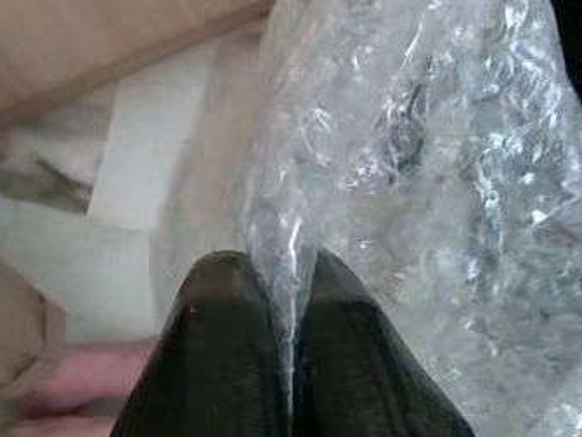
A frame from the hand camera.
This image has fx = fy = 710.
Range to point (182, 87)? Roughly is fine. Reply in plain English.
88 cm, roughly.
Range to point (56, 84)? Roughly is fine. Reply in plain English.
81 cm, roughly.
Range to point (501, 35)? Roughly is fine. Reply in plain English.
13 cm, roughly.
